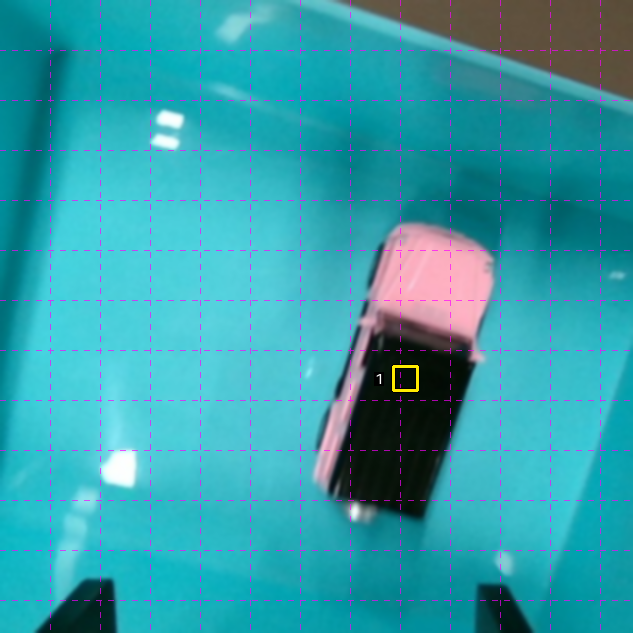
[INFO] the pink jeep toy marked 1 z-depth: 24.5 centimeters
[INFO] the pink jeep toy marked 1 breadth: 5.0 centimeters
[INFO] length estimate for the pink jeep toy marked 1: 12.0 centimeters
